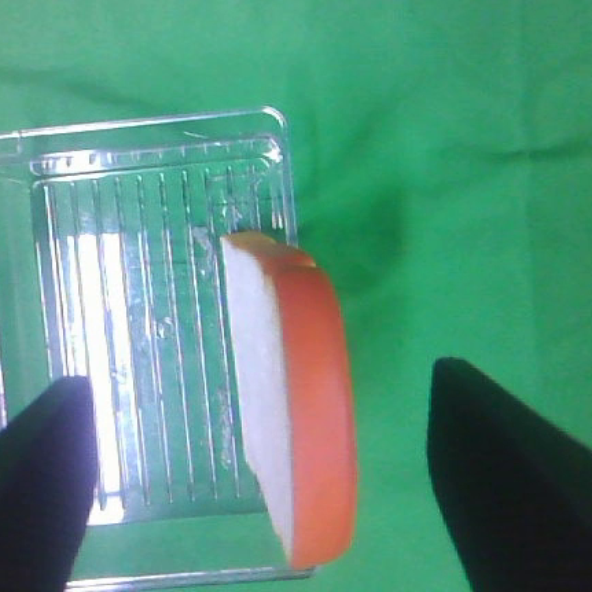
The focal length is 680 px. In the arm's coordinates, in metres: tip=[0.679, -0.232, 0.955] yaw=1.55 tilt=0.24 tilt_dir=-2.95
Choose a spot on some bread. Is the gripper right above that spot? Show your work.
Bread: pixel (285, 316)
Going straight down, the gripper lands at: (259, 294)
Offset right in the image ≈ 0.008 m
Offset up in the image ≈ -0.004 m
Image right, in the arm's axes = (cos(yaw), sin(yaw)) = (cos(1.55), sin(1.55)) = (0.021, 1.000)
Image up, in the arm's axes = (-sin(yaw), cos(yaw)) = (-1.000, 0.021)
Move = offset right * image right + offset up * image up = 0.008 * (0.021, 1.000) + (-0.004) * (-1.000, 0.021) = (0.004, 0.008) m
Target = tip + move = (0.679, -0.232) + (0.004, 0.008) = (0.683, -0.224) m
Distance to move = sqrt(0.004^2 + 0.008^2) = 0.009 m
Lined up (within 0.02 m)? 0.009 < 0.02, so yes
